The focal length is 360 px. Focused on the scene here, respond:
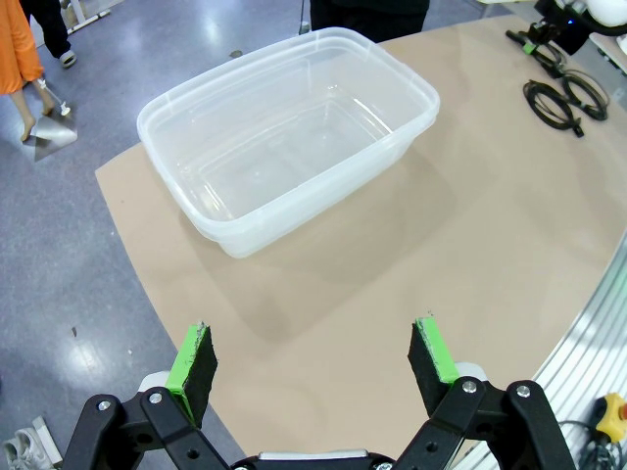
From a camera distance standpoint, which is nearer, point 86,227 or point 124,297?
point 124,297

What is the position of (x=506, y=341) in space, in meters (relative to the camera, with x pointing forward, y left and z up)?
(0.394, -0.246, -0.127)

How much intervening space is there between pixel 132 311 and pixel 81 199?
25.62 inches

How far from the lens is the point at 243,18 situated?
2141mm

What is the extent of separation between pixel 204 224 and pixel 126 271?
1217mm

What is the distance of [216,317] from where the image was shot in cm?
38.5

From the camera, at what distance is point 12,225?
1.358 meters

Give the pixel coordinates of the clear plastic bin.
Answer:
[285,132]

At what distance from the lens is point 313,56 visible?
0.458m

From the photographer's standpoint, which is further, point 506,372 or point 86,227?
point 86,227

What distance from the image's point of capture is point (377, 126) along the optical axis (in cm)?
50.1

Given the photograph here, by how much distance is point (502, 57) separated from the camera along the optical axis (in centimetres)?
66.5

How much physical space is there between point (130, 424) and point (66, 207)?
69.48 inches

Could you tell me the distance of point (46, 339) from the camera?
1156mm

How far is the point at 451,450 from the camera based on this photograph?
69 mm

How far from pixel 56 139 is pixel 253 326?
6.456 ft

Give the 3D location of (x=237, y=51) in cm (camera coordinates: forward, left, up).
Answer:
(194.8, 46.0, 117.3)

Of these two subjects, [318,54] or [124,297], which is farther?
[124,297]
